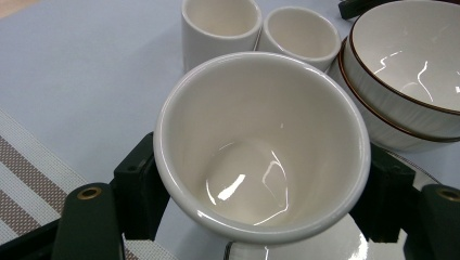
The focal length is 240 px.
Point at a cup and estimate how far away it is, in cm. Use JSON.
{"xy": [220, 22], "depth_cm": 21.6}
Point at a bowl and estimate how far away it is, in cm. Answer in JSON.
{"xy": [263, 148], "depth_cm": 11.8}
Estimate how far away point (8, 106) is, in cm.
19.0
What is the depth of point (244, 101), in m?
0.098
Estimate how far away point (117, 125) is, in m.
0.197
